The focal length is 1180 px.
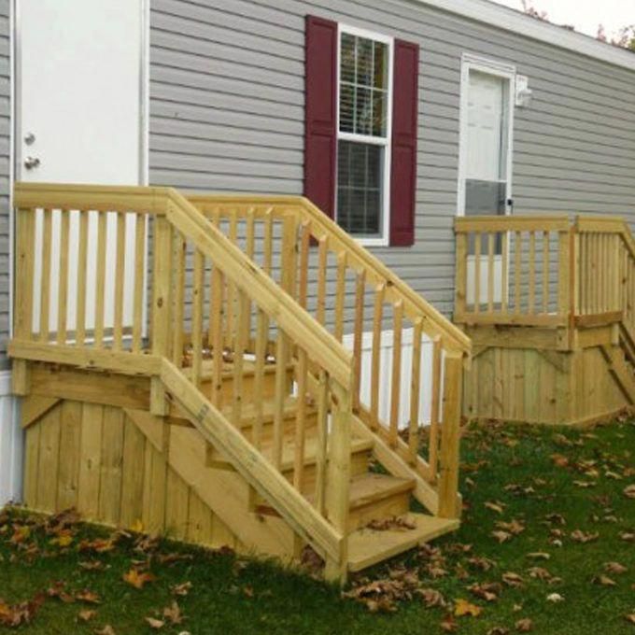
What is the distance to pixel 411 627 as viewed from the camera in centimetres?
462

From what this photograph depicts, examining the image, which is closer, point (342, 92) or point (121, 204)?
point (121, 204)

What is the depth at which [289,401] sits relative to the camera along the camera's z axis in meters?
6.40

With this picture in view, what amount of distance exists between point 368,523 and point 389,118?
4.29 meters

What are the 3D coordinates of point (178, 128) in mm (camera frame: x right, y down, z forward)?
(-854, -1164, 7277)

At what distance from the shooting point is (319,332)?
198 inches

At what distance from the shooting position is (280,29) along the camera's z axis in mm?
8148

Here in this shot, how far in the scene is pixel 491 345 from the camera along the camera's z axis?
31.3 feet

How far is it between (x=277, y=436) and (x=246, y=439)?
0.87 feet

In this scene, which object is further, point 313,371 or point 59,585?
point 313,371

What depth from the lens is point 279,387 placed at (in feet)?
17.0

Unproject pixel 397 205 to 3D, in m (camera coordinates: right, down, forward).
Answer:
(0.63, -0.88, 9.28)

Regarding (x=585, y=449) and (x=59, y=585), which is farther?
(x=585, y=449)

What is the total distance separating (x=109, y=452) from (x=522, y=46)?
673cm

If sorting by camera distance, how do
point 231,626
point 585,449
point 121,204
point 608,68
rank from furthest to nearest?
point 608,68, point 585,449, point 121,204, point 231,626

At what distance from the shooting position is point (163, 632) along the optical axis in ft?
14.7

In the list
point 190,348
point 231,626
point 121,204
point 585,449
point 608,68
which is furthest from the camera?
point 608,68

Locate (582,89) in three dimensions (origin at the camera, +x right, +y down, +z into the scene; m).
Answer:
(2.69, -2.32, 12.00)

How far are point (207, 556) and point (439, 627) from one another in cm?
123

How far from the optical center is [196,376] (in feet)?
17.9

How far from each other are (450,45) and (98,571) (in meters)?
6.21

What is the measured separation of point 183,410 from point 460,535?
156 centimetres

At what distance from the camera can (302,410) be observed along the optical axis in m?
5.13
